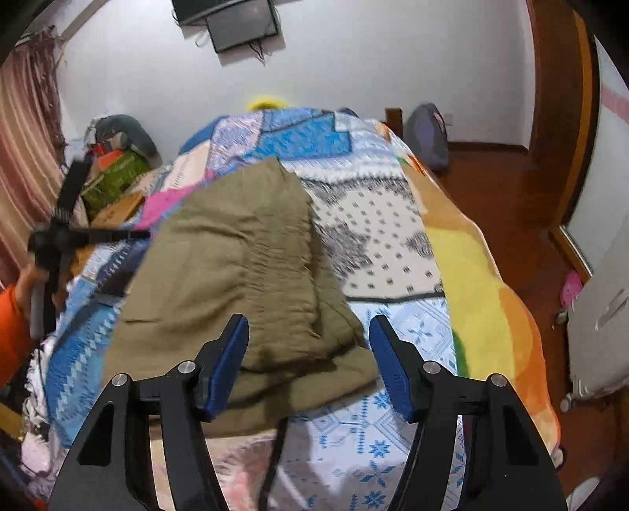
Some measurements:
Question: How far away from the viewer does the spot at (x=427, y=134) sit? Measure in m.
Answer: 1.172 meters.

Question: In this photo, does the patterned quilt at (x=393, y=236) lie less than 0.14 meters from the point the shot was taken from? (yes/no)
Answer: No.

Question: Roughly how far is pixel (x=285, y=318) from the patterned quilt at (x=393, y=236) in the actual scene? Measure in m.
Answer: 0.166 meters.

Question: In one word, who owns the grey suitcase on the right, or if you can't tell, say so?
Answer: Unknown

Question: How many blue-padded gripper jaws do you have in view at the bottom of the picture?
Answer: There are two blue-padded gripper jaws.

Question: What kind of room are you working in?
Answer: A bedroom

